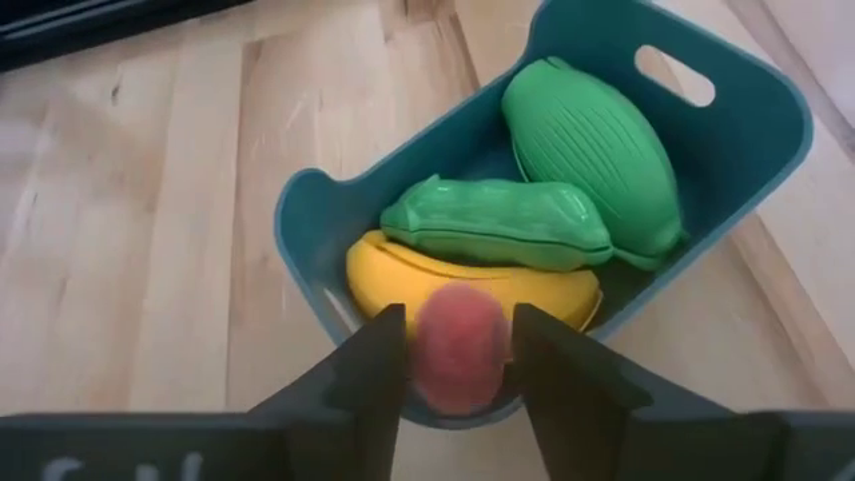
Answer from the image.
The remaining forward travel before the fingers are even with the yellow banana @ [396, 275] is 0.039 meters.
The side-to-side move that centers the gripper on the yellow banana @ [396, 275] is 0.020 meters left.
